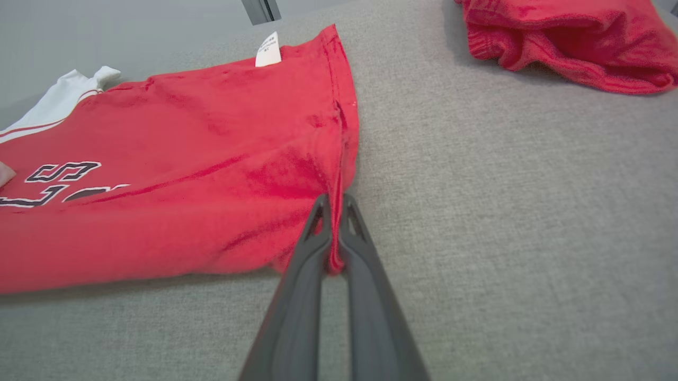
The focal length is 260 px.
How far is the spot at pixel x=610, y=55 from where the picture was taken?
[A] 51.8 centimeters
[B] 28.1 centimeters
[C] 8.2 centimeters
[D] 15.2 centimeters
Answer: [D] 15.2 centimeters
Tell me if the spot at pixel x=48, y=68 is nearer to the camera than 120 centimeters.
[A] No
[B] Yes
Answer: [B] Yes
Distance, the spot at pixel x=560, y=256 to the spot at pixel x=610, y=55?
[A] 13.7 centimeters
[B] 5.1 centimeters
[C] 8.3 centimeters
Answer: [A] 13.7 centimeters
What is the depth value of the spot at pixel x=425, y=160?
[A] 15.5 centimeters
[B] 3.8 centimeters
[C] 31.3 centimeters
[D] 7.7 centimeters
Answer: [A] 15.5 centimeters
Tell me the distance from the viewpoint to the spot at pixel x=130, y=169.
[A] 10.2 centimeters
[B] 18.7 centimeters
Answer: [B] 18.7 centimeters
